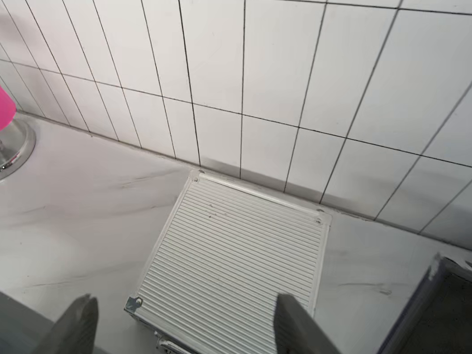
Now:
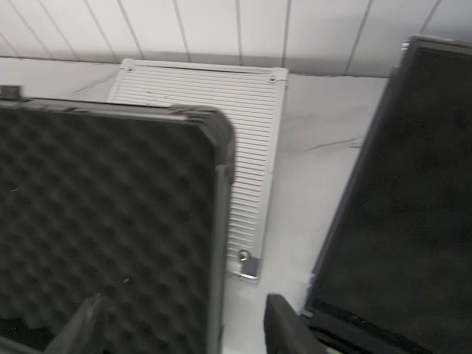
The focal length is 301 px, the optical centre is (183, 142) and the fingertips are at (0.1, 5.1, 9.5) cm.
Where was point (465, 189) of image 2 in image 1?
out of view
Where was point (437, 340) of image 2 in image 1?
out of view
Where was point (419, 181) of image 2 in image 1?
out of view
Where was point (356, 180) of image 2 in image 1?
[392, 346]
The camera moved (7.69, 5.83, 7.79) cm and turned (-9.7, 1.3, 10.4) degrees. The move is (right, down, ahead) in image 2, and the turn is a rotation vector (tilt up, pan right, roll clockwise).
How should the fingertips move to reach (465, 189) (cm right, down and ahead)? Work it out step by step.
Same point in image 1: out of view, so can't triangulate
Depth ≈ 17.2 cm
Right of the camera ≈ 16.2 cm
Down from the camera ≈ 2.5 cm
From the fingertips = (right, down, depth) - fingertips = (16.2, 2.5, 17.2) - (0.1, 5.1, 9.5) = (16.1, -2.6, 7.7) cm
Would the fingertips close on that exact spot? no
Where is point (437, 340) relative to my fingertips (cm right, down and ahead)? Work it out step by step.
Same point in image 1: out of view, so can't triangulate
Depth ≈ 21.7 cm
Right of the camera ≈ 18.4 cm
Down from the camera ≈ 13.4 cm
From the fingertips = (right, down, depth) - fingertips = (18.4, 13.4, 21.7) - (0.1, 5.1, 9.5) = (18.3, 8.3, 12.2) cm
Would the fingertips close on that exact spot? no
